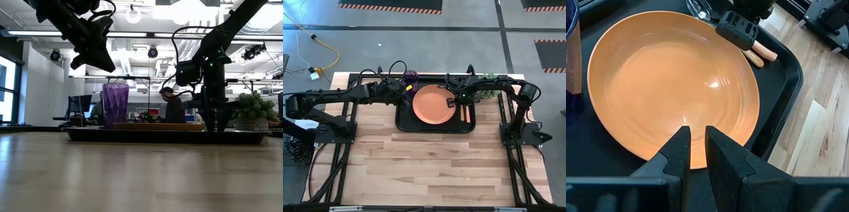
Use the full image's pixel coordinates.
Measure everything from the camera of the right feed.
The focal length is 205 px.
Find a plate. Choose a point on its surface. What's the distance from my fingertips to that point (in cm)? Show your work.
Where the fingertips would meet: at (699, 136), depth ~ 11.0 cm
Plate: at (666, 80), depth ~ 31.6 cm
Forward = object depth - fingertip depth = 31.6 - 11.0 = 20.6 cm
Right of the fingertips ~ -3.2 cm
Down from the fingertips ~ -5.1 cm
Distance = sqrt(forward**2 + right**2 + down**2) = sqrt(20.6**2 + (-3.2)**2 + (-5.1)**2) = 21.5 cm
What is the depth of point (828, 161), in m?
0.351
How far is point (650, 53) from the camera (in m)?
0.327
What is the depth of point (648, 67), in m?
0.316
